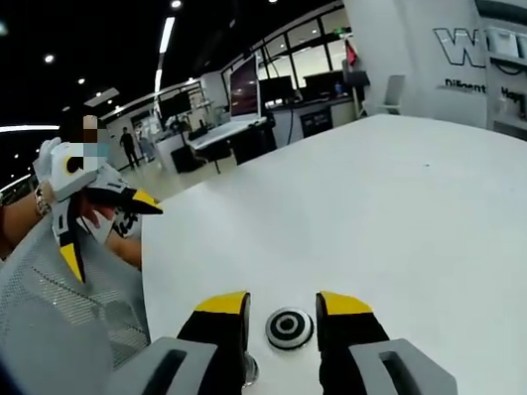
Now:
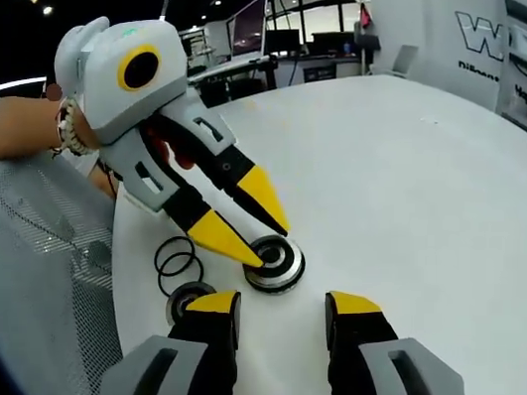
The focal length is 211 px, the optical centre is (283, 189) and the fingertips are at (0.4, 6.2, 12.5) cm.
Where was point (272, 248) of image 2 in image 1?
[287, 319]
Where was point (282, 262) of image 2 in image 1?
[296, 329]
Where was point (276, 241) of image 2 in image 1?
[290, 313]
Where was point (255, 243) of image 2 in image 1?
[274, 315]
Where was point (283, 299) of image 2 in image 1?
[297, 354]
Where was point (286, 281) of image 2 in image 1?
[300, 341]
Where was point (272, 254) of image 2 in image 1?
[288, 324]
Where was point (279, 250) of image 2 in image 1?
[293, 320]
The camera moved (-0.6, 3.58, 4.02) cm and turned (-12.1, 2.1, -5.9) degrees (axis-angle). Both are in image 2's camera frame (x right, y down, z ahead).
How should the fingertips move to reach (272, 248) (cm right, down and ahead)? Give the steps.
Same point in image 1: (287, 319)
Lens distortion: too large to triangulate
Depth by eye ~ 14.1 cm
Right of the camera = (x - centre x) * depth / focal length = (272 - 283) * 14.1 / 211 = -0.7 cm
Down from the camera = (y - centre y) * depth / focal length = (248 - 189) * 14.1 / 211 = 3.9 cm
From the fingertips = (right, down, depth) - fingertips = (-0.7, 3.9, 14.1) - (0.4, 6.2, 12.5) = (-1.1, -2.3, 1.6) cm
Between the fingers? no
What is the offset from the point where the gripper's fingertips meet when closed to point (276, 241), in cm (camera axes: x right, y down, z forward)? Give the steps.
Same point in image 1: (290, 313)
Lens distortion: too large to triangulate
Depth by eye ~ 14.6 cm
Right of the camera = (x - centre x) * depth / focal length = (276 - 283) * 14.6 / 211 = -0.5 cm
Down from the camera = (y - centre y) * depth / focal length = (241 - 189) * 14.6 / 211 = 3.6 cm
From the fingertips = (right, down, depth) - fingertips = (-0.5, 3.6, 14.6) - (0.4, 6.2, 12.5) = (-0.9, -2.6, 2.1) cm
Between the fingers? no
